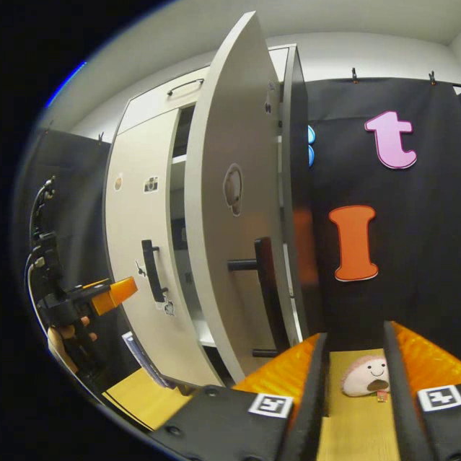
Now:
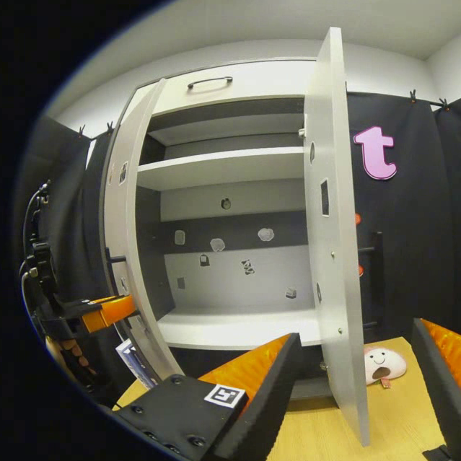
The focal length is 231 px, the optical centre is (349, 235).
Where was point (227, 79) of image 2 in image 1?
[200, 81]
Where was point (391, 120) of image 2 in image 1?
[409, 104]
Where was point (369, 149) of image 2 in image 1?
[382, 136]
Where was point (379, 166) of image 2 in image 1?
[396, 154]
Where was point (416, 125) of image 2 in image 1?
[439, 108]
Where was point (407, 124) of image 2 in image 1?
[428, 108]
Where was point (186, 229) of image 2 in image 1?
hidden
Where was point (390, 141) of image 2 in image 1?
[408, 127]
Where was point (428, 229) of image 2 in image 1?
[456, 226]
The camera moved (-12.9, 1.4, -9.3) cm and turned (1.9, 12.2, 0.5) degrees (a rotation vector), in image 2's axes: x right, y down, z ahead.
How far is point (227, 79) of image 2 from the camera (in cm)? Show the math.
In image 1: (200, 81)
Lens distortion: too large to triangulate
Depth by eye ≈ 35.2 cm
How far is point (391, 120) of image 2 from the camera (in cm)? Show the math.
In image 1: (409, 104)
Lens distortion: too large to triangulate
Depth by eye ≈ 98.0 cm
